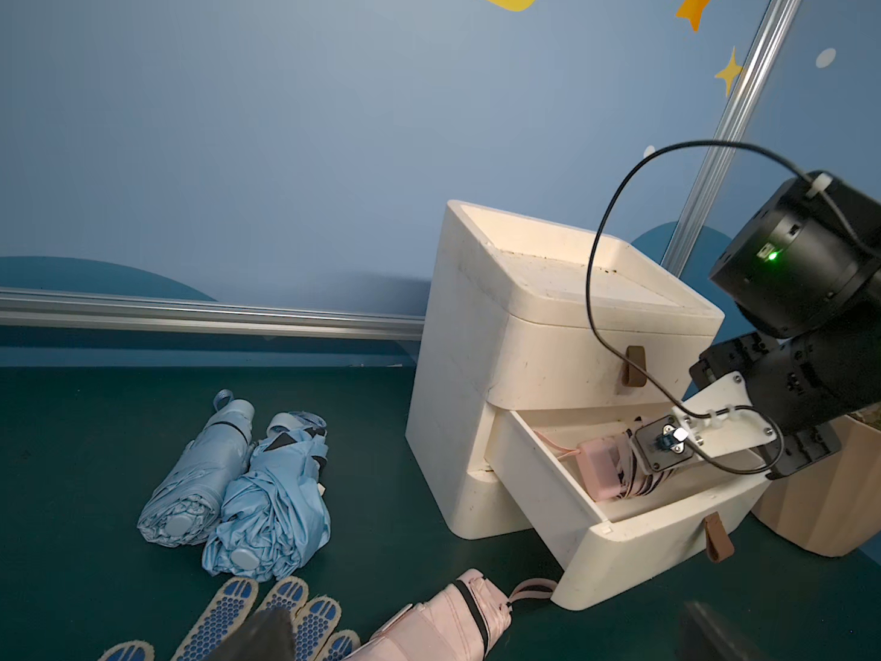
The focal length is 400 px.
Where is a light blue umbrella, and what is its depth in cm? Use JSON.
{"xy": [182, 511], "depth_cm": 31.5}
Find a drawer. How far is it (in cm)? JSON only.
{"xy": [617, 541], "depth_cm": 26.7}
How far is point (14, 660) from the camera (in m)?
0.249
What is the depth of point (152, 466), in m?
0.387
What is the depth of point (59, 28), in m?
0.371
